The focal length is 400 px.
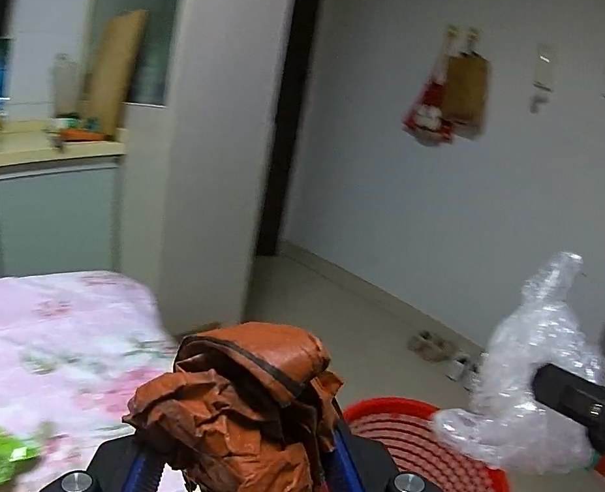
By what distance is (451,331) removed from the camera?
194.4 cm

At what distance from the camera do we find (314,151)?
2388mm

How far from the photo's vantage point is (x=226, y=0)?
0.85 meters

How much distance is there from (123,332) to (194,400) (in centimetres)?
35.4

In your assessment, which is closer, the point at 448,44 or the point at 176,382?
the point at 176,382

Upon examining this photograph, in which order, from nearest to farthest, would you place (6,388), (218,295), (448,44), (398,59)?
1. (6,388)
2. (218,295)
3. (448,44)
4. (398,59)

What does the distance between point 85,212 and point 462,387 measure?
5.328 feet

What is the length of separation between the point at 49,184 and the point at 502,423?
111.5 cm

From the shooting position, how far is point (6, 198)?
0.84 meters

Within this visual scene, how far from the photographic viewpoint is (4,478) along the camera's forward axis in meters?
0.17

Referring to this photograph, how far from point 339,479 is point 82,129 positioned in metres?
1.29

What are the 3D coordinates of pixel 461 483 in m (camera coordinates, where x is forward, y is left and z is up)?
(0.367, -0.189, -0.252)

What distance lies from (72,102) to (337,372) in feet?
4.80

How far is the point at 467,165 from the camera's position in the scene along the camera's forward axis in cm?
179.8

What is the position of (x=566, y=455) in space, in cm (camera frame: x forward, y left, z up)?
(15.0, -13.9, -9.5)

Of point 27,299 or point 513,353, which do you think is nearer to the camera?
point 513,353

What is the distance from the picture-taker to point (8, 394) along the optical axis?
255 mm

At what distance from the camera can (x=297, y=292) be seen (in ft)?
7.08

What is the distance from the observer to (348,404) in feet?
4.50

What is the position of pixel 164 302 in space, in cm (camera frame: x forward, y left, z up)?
(104.6, 37.7, -15.0)

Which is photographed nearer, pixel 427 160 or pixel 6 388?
pixel 6 388

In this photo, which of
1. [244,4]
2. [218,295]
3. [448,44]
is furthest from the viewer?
[448,44]

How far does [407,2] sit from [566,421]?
2.21 m
